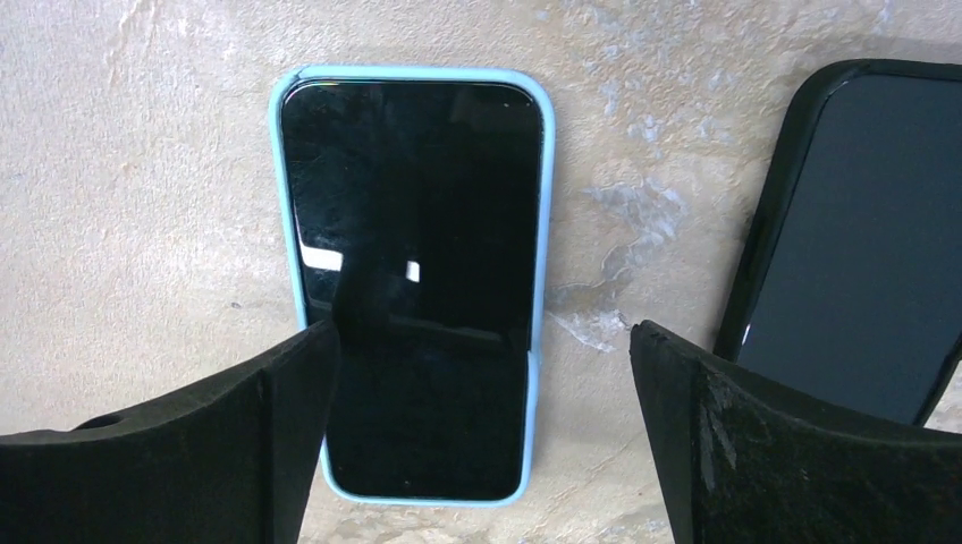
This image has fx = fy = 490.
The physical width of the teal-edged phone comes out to 2.9 inches.
